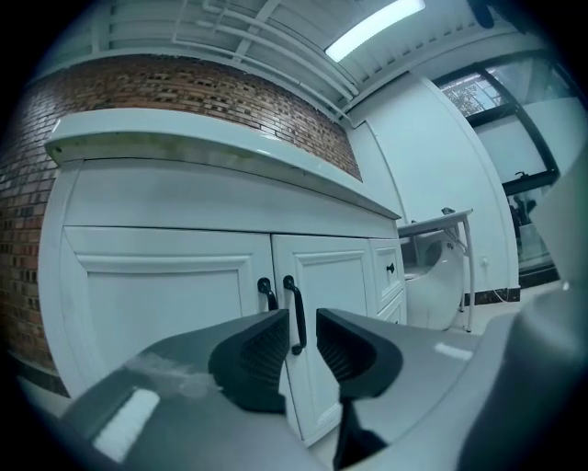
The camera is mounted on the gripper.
### What depth does the camera see the spot at pixel x=265, y=203 at?
Maybe 0.199 m.

### Between the spot at pixel x=303, y=350 and the spot at pixel x=349, y=253, which is nearer the lens?
Pretty sure it's the spot at pixel x=303, y=350.

### Tell me how far it is between the spot at pixel x=212, y=235 and the spot at pixel x=368, y=143.
That's roughly 2.247 m.

### State how much farther from the camera the spot at pixel x=268, y=252 is than the spot at pixel x=212, y=235.
About 0.038 m.

